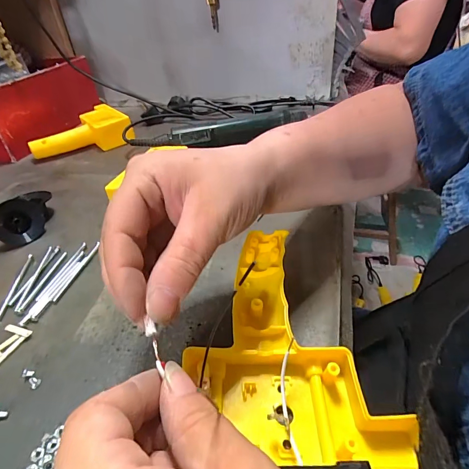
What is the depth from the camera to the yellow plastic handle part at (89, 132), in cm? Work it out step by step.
Opposite edges: (30, 151), (130, 119)
Real size parallel to the image plane: about 18.8 cm
Size in pixels = sqrt((130 - 30)^2 + (151 - 119)^2) = 105 px
Focal length: about 320 px
Distance = focal length * real size / size in pixels = 320 * 18.8 / 105 = 57.3 cm
